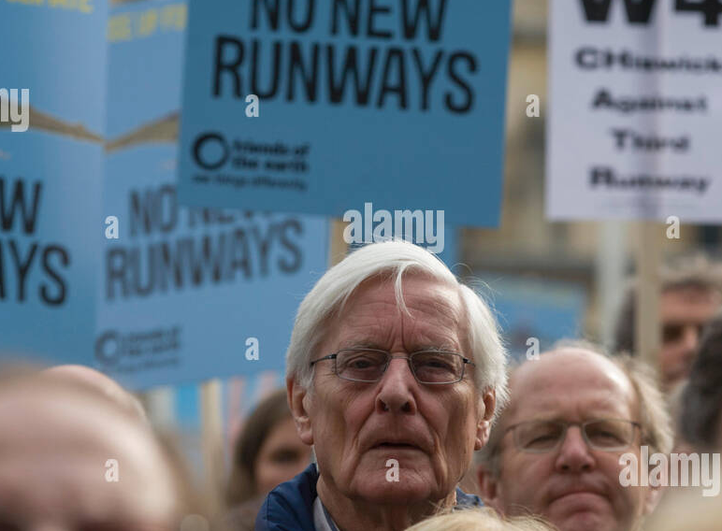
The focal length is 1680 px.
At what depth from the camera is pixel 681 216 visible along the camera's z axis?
6229 millimetres

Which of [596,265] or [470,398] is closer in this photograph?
[470,398]

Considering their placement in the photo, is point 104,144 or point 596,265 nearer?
point 104,144

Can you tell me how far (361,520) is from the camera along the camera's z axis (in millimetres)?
3528

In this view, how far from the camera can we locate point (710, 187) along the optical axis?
6.34 metres

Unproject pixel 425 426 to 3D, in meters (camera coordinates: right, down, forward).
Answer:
(0.14, 0.34, 3.55)

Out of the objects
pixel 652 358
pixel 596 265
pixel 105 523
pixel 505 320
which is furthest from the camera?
pixel 596 265

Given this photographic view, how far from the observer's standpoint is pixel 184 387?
28.3 ft

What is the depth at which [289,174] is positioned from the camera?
508cm

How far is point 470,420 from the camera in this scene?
3647 millimetres

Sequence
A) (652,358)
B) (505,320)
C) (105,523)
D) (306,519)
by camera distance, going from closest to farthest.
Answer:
(105,523), (306,519), (505,320), (652,358)

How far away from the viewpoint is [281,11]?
518 centimetres

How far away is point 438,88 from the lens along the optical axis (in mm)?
5127

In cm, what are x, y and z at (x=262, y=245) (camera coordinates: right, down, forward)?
(-37, -8, 640)

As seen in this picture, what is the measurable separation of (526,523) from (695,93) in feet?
11.8

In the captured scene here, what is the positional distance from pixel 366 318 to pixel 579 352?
842mm

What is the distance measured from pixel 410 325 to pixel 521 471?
2.23 feet

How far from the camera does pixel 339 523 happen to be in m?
3.54

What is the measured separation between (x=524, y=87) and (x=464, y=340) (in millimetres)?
28889

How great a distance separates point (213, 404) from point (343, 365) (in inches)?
111

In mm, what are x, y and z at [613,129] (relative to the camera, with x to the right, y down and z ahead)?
(956, -516, 6371)

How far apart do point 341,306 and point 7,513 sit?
2.08 meters

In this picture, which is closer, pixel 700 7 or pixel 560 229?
pixel 700 7
